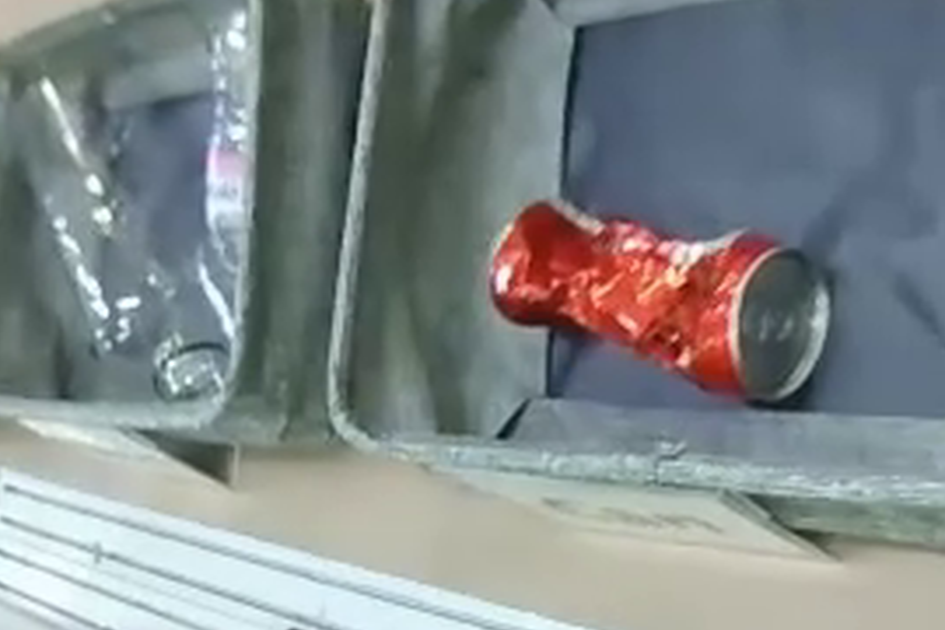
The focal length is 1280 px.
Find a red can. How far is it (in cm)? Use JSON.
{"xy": [729, 313], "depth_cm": 39.2}
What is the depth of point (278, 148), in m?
0.533
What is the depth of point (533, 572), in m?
0.518
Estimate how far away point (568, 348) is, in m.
0.498
